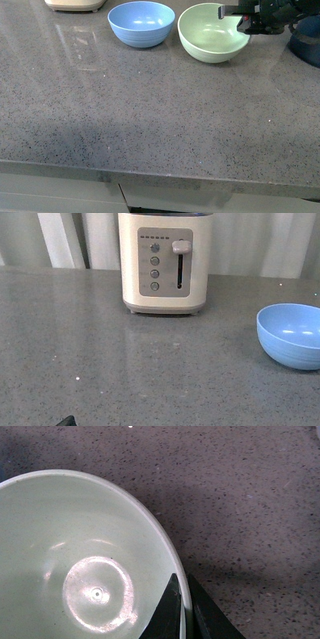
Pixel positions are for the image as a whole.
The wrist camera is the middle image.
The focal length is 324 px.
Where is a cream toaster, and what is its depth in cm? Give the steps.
Location: (163, 251)
Opposite edges: (120, 251), (209, 253)
Size in pixels = sqrt((209 - 120)^2 + (253 - 251)^2) = 89 px
Real size: about 14.1 cm
Depth = focal length * real size / size in pixels = 324 * 14.1 / 89 = 51.3 cm
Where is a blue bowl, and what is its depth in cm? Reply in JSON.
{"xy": [305, 336], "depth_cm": 50.4}
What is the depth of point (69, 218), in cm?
72.7
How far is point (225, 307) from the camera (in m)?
0.62
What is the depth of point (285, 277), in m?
0.79
